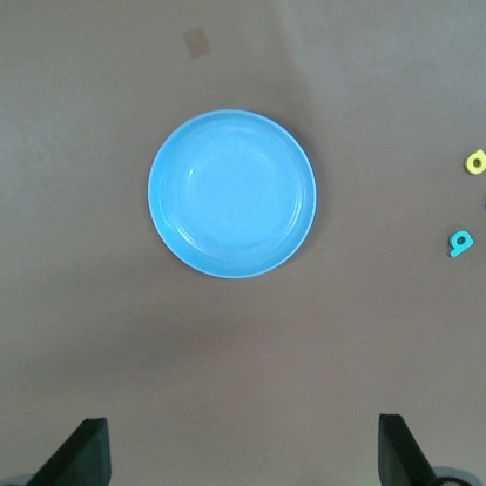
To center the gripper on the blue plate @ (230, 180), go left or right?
Left, no doubt.
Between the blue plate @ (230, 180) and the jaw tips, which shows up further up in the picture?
In the picture, the blue plate @ (230, 180) appears further up.
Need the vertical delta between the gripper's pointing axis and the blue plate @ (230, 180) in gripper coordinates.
Go 11.5 centimetres up.
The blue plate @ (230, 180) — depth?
It's about 54.6 centimetres away.
